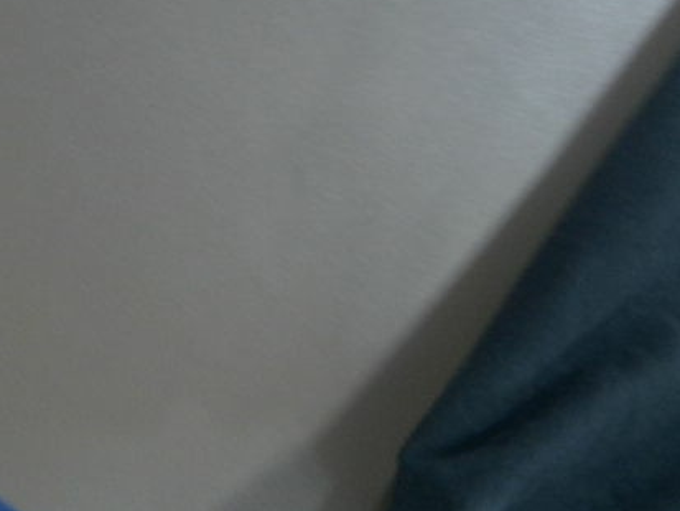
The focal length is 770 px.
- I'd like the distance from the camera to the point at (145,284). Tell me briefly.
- About 7.0 in.
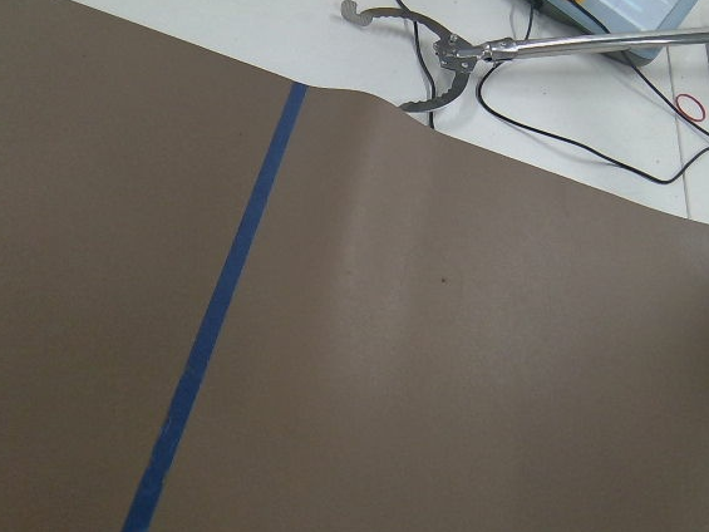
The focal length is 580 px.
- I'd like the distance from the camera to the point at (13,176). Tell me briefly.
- About 12.3 in.
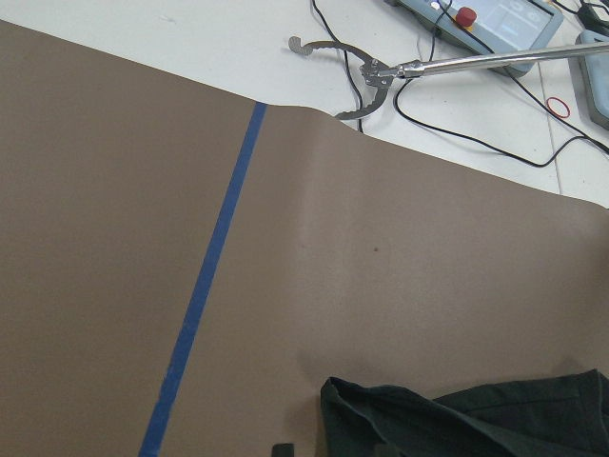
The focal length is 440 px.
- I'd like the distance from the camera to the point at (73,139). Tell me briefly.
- About 13.1 in.
